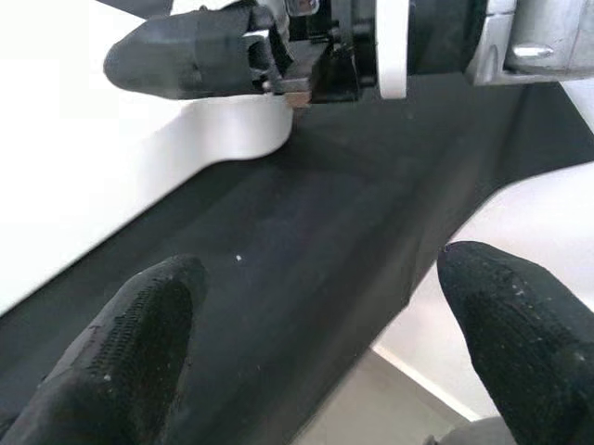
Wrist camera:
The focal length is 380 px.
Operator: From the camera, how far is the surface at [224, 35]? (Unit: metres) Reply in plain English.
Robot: From the lens, the surface at [224, 35] is about 0.124 metres away.
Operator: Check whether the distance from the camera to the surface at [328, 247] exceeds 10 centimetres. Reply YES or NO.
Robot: YES.
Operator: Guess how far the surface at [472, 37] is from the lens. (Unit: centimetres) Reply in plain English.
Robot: From the lens, the surface at [472, 37] is about 12.2 centimetres away.
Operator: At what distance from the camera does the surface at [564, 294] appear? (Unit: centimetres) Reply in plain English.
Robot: The camera sees the surface at [564, 294] at a depth of 6.9 centimetres.
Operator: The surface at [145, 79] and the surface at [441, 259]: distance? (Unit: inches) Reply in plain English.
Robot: The real-world distance between the surface at [145, 79] and the surface at [441, 259] is approximately 4.9 inches.
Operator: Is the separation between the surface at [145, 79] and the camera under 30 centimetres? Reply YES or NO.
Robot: YES.
